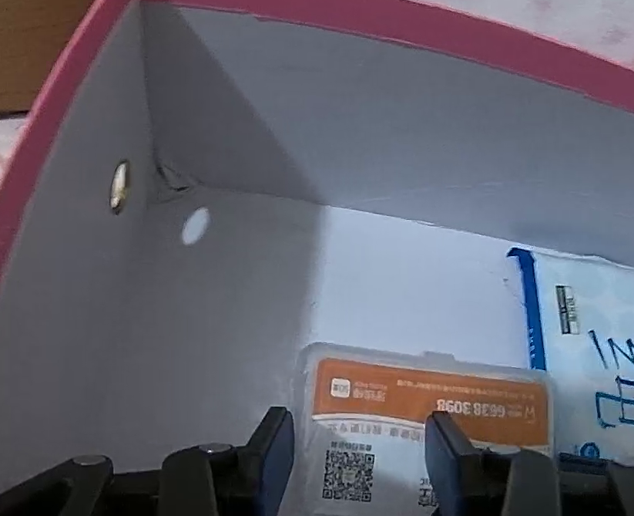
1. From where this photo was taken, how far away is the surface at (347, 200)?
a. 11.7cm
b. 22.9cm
b
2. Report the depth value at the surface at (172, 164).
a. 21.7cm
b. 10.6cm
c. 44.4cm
a
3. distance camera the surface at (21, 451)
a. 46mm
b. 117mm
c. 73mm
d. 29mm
b
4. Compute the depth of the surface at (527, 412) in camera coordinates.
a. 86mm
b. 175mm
b
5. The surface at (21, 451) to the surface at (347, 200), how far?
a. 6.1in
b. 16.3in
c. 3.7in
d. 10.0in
a
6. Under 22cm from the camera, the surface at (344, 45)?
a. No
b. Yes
b
